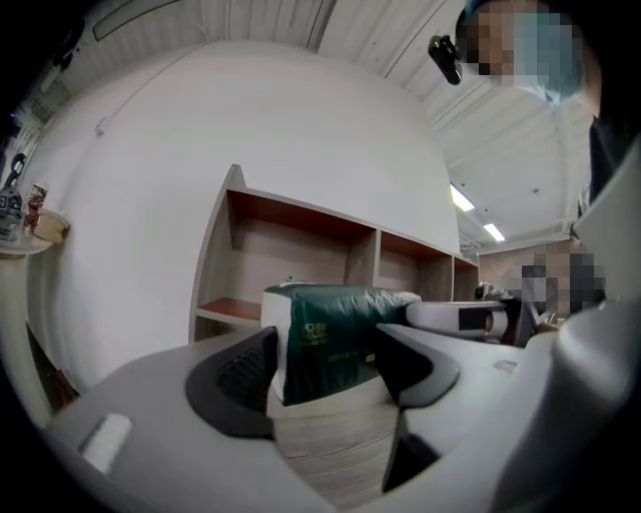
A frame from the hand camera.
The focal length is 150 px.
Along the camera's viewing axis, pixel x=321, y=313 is 9.0 cm out.
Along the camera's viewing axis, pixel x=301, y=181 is 40.8 cm out.
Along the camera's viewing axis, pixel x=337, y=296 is 9.9 cm out.
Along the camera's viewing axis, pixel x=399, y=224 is 50.2 cm out.
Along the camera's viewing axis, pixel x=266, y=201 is 25.8 cm out.
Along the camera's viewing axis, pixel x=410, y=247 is 38.9 cm out.
